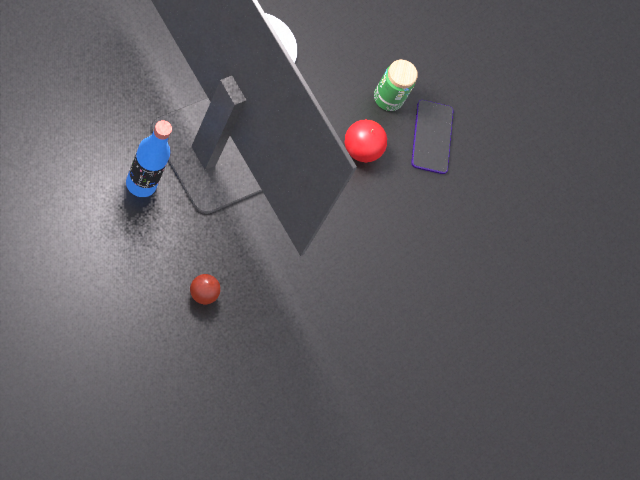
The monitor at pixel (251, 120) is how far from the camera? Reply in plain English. That's 3.69 m.
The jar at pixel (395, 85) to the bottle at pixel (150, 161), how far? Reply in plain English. 0.55 m
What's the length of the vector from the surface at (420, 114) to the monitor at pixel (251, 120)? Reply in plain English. The distance is about 0.51 m.
